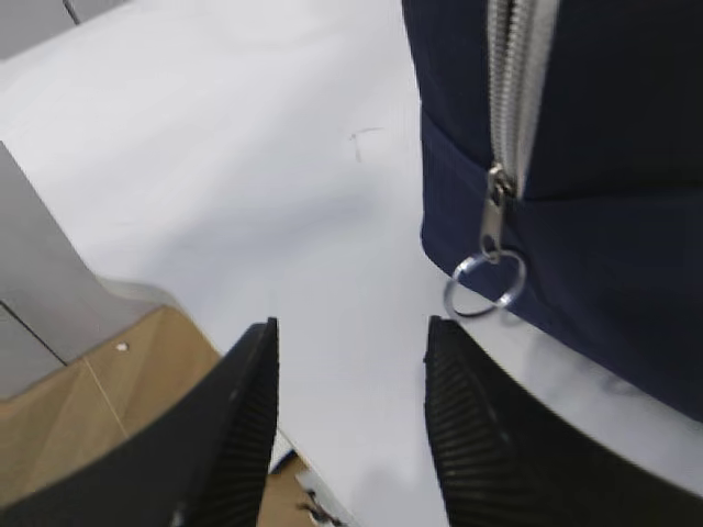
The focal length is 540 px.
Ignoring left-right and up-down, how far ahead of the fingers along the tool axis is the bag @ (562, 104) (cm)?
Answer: Approx. 2 cm.
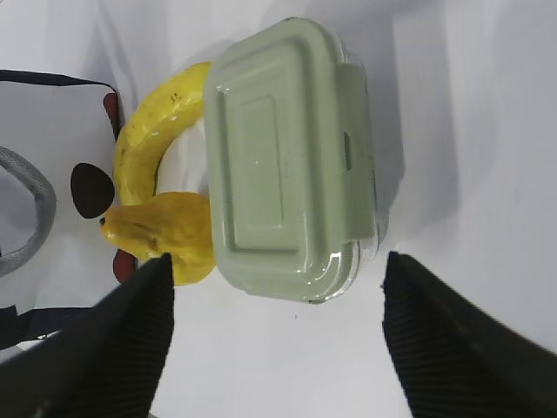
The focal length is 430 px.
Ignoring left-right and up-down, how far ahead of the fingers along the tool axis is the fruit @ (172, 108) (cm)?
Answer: Approx. 24 cm.
